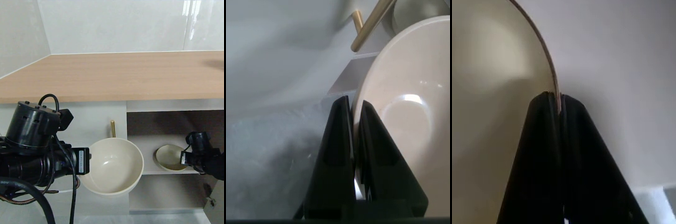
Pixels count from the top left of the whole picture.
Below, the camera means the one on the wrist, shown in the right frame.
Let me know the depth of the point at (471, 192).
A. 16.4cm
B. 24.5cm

A

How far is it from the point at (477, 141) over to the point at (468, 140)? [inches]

0.2in

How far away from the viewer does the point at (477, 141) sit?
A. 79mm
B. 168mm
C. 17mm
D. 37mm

B

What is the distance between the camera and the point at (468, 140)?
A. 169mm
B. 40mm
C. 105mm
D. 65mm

A

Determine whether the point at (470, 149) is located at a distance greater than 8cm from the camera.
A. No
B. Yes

B

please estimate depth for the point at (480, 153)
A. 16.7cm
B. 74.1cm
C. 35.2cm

A

